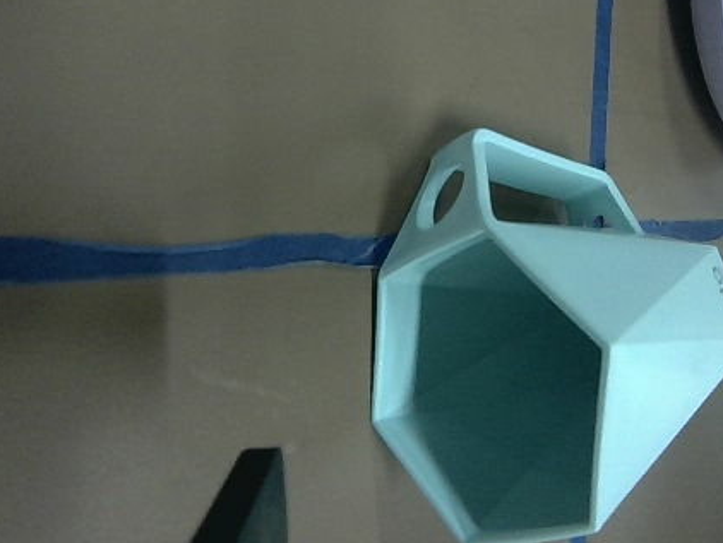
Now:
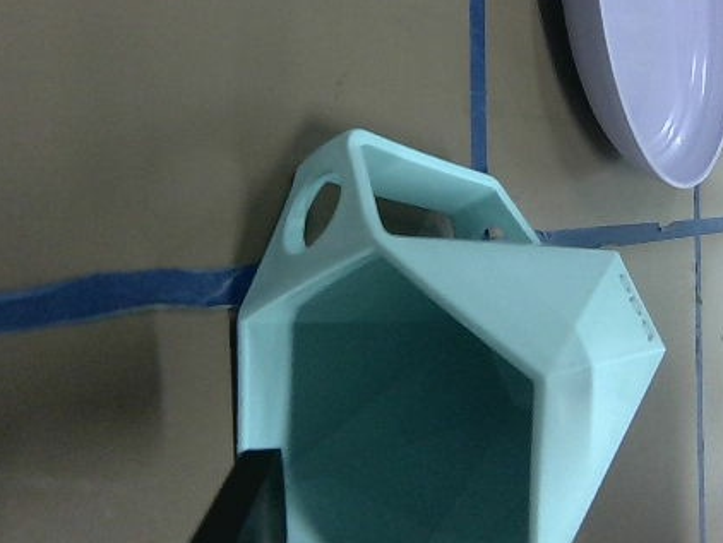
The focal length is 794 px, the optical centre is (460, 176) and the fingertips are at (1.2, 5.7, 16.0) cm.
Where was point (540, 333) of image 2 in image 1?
[617, 311]
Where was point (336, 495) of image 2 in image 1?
[451, 427]
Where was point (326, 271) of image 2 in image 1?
[447, 245]
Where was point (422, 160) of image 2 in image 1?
[538, 155]
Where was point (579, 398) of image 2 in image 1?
[647, 370]
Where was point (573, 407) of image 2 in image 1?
[639, 378]
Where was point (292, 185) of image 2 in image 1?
[427, 171]
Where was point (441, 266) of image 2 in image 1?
[538, 249]
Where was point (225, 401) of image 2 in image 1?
[366, 342]
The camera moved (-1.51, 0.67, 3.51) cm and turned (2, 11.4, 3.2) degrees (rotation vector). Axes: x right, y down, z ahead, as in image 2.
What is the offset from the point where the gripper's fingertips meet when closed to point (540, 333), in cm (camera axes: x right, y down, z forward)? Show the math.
Same point in image 1: (617, 311)
Lens distortion: small
Corrected for the turn = (617, 311) rotated by (-2, -11.4, -3.2) degrees = (465, 332)
Shift in x = 465 - 540 = -75 px
Pixels from centre = 465 - 460 = 5 px
Depth = (focal length * move right - pixels from centre * move ahead) / shift = (794 * (-1.51) - 5 * 3.51) / (-75) = (-1198.94 - 17.55) / (-75) = -1216.49 / (-75) = 16.2 cm
Right of the camera = (x - centre x) * depth / focal length = (540 - 460) * 16.2 / 794 = 1.6 cm
Down from the camera = (y - centre y) * depth / focal length = (333 - 176) * 16.2 / 794 = 3.2 cm
From the fingertips = (right, down, depth) - fingertips = (1.6, 3.2, 16.2) - (1.2, 5.7, 16.0) = (0.4, -2.5, 0.2) cm
Between the fingers? no
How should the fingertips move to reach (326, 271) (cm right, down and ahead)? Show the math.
Same point in image 1: (447, 245)
Lens distortion: small
Corrected for the turn = (447, 245) rotated by (-2, -11.4, -3.2) degrees = (291, 280)
Shift in x = 291 - 326 = -35 px
Pixels from centre = 291 - 460 = -169 px
Depth = (focal length * move right - pixels from centre * move ahead) / shift = (794 * (-1.51) - (-169) * 3.51) / (-35) = (-1198.94 - (-593.19)) / (-35) = -605.75 / (-35) = 17.3 cm
Right of the camera = (x - centre x) * depth / focal length = (326 - 460) * 17.3 / 794 = -2.9 cm
Down from the camera = (y - centre y) * depth / focal length = (271 - 176) * 17.3 / 794 = 2.1 cm
From the fingertips = (right, down, depth) - fingertips = (-2.9, 2.1, 17.3) - (1.2, 5.7, 16.0) = (-4.1, -3.6, 1.3) cm
Between the fingers? no
